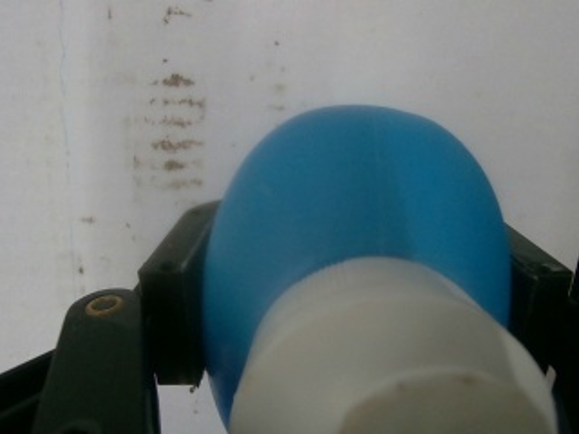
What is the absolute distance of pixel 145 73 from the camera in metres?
0.21

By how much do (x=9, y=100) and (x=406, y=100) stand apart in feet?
0.71

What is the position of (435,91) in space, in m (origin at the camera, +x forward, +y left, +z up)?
(0.209, -0.078, 0.068)

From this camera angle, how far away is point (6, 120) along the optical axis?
218 mm

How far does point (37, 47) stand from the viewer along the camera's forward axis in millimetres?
210

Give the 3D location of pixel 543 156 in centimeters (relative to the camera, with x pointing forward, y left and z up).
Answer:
(21.5, -14.2, 3.4)

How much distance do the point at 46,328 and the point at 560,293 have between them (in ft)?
0.89

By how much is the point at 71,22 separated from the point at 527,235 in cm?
27.7

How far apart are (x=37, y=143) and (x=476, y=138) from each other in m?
0.24

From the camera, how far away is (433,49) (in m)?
0.20

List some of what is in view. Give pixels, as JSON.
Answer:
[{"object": "blue bottle", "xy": [355, 198]}]

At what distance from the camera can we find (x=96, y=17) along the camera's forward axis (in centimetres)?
20.6

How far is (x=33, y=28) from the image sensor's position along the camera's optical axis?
208 millimetres

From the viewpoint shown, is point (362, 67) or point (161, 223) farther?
point (161, 223)

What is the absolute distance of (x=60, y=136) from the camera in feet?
0.72

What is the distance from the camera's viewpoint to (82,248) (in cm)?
23.3
